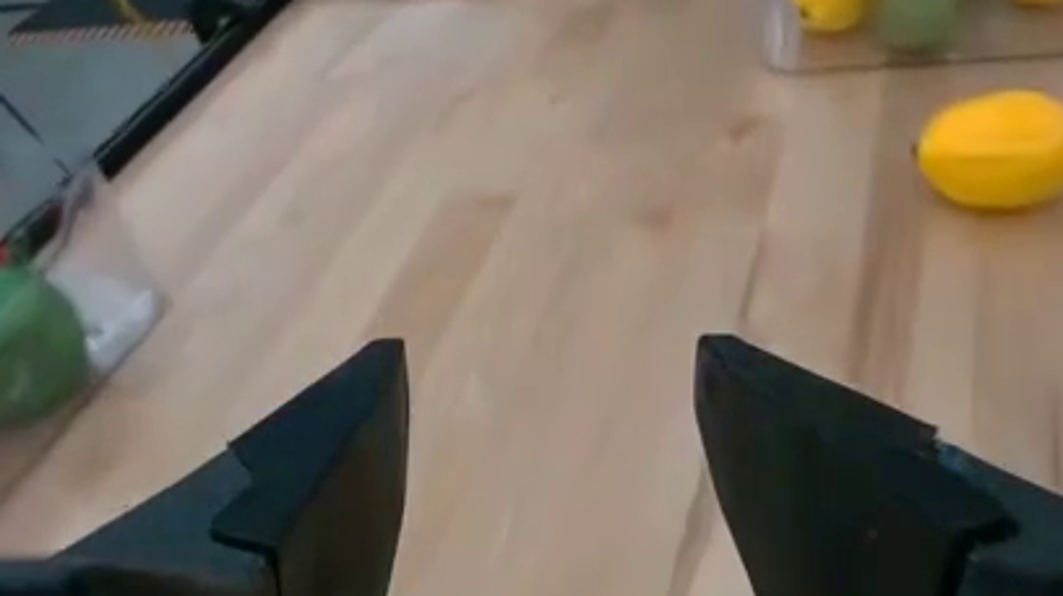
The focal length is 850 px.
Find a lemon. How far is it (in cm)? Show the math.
Location: (1009, 147)
Edge pixels: (1006, 92), (1006, 209)
Span in pixels = 209 - 92 = 117 px
True span ~ 5.4 cm
Distance = focal length * true span / span in pixels = 850 * 5.4 / 117 = 39.2 cm
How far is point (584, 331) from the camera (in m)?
0.411
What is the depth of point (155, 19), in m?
3.348
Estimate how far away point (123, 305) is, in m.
0.501
